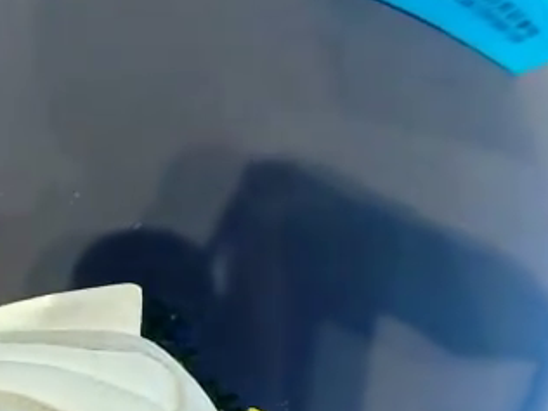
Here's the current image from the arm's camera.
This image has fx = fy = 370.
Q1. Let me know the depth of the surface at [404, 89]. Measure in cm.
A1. Depth: 28.7 centimetres.

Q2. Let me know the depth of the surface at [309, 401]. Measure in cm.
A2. Estimated at 19.0 centimetres.

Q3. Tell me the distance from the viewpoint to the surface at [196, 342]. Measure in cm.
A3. 17.2 centimetres or so.

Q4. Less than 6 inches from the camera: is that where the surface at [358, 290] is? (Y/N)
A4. N

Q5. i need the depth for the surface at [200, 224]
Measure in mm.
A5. About 186 millimetres.

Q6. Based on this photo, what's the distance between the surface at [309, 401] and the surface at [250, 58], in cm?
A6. Estimated: 21.6 centimetres.

